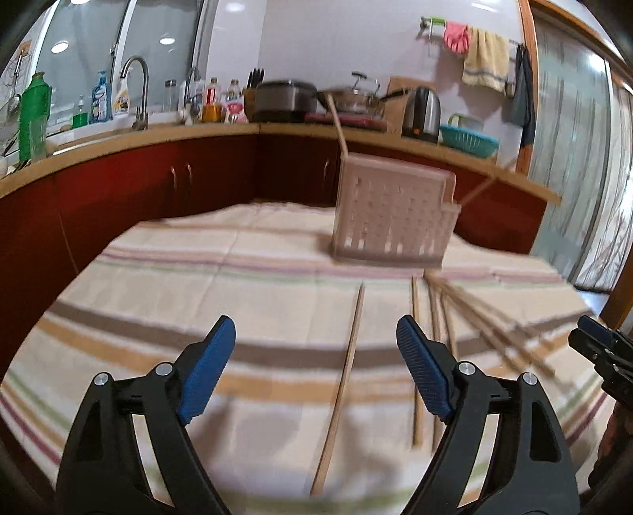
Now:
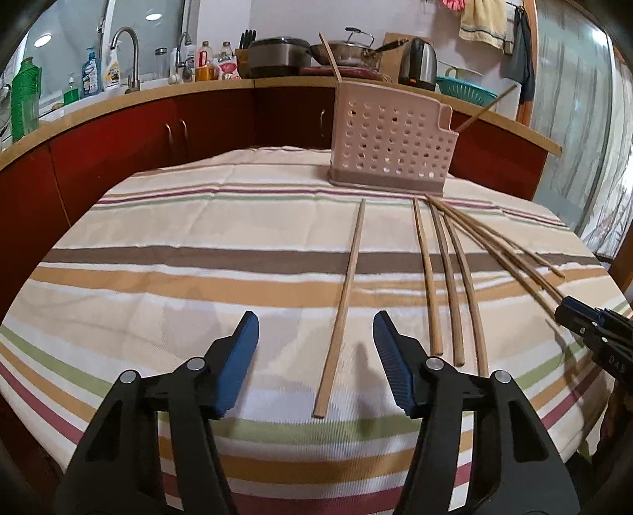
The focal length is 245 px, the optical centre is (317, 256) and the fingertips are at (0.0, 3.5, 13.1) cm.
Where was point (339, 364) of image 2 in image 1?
[334, 450]
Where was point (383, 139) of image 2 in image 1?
[386, 216]
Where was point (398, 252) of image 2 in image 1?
[392, 347]
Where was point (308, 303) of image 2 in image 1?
[307, 399]
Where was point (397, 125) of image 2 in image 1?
[400, 202]
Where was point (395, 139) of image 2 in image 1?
[398, 216]
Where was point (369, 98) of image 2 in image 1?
[374, 175]
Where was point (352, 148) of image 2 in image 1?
[355, 225]
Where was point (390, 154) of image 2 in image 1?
[392, 231]
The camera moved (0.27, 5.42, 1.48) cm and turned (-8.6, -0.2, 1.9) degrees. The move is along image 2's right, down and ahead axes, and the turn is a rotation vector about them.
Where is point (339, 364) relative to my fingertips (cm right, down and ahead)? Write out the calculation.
In image 1: (334, 450)
Lens distortion: too large to triangulate
Estimated depth: about 13.1 cm
Right of the camera: about 1.3 cm
Down from the camera: about 6.2 cm
Offset = (right, down, depth) - fingertips = (1.3, 6.2, 13.1) - (0.0, 3.5, 13.1) = (1.3, 2.7, 0.0) cm
Would closing now pinch that exact spot? no
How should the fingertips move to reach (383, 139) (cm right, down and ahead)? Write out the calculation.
In image 1: (386, 216)
Lens distortion: too large to triangulate
Estimated depth: about 28.6 cm
Right of the camera: about 8.7 cm
Down from the camera: about -15.2 cm
Offset = (right, down, depth) - fingertips = (8.7, -15.2, 28.6) - (0.0, 3.5, 13.1) = (8.7, -18.7, 15.5) cm
Would closing now pinch that exact spot? no
